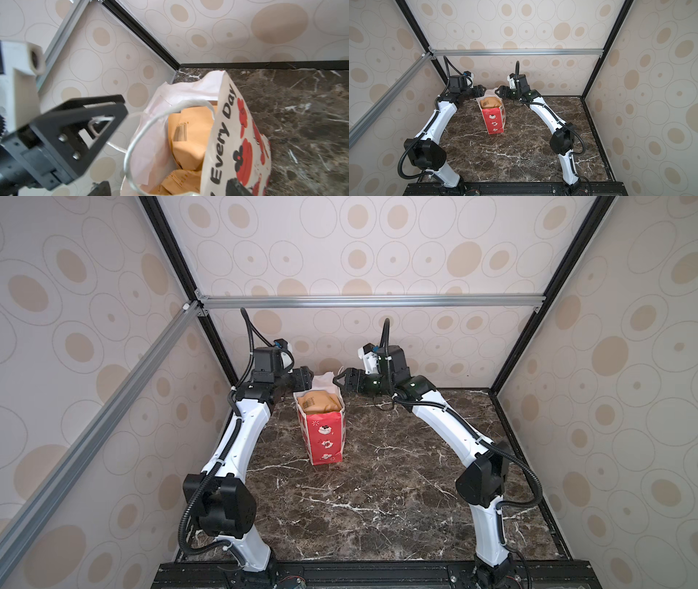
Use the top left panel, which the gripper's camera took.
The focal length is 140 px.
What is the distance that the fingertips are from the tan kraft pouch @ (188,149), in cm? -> About 16.4 centimetres straight-line.
